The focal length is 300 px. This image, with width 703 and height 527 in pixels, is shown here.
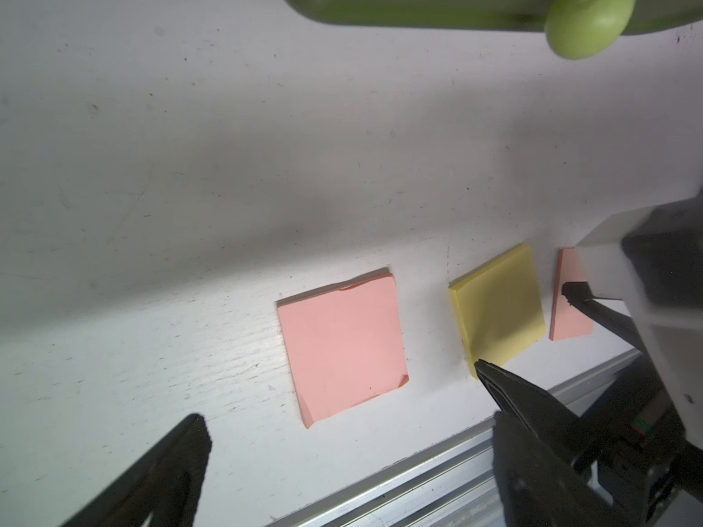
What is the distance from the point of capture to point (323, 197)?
18.3cm

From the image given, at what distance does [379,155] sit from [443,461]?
0.23 meters

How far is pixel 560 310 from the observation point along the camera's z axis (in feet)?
0.87

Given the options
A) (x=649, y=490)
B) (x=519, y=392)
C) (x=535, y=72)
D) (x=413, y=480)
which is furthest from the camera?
(x=413, y=480)

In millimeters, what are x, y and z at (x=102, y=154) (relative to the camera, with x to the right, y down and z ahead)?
(-117, -48, 146)

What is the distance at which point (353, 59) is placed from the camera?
175 mm

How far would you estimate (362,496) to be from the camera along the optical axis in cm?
22.7

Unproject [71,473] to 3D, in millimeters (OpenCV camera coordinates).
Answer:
(-145, 102, 164)

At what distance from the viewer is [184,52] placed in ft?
0.49

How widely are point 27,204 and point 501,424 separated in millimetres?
212

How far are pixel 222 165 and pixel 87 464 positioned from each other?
0.538 feet

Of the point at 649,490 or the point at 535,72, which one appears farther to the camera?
the point at 535,72

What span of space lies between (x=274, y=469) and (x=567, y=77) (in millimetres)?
340

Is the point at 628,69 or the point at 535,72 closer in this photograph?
the point at 535,72

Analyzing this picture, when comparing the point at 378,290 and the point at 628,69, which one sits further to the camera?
the point at 628,69

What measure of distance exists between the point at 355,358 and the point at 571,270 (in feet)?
0.67

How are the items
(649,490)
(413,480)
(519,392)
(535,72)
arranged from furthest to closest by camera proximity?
1. (413,480)
2. (535,72)
3. (519,392)
4. (649,490)

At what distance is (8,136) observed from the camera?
0.440ft

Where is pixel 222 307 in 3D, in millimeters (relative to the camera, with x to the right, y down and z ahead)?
(-72, 23, 174)

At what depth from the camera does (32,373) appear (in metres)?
0.15

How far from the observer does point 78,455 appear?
163 millimetres

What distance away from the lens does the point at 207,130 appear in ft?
0.52

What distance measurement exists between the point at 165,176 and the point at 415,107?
149 mm
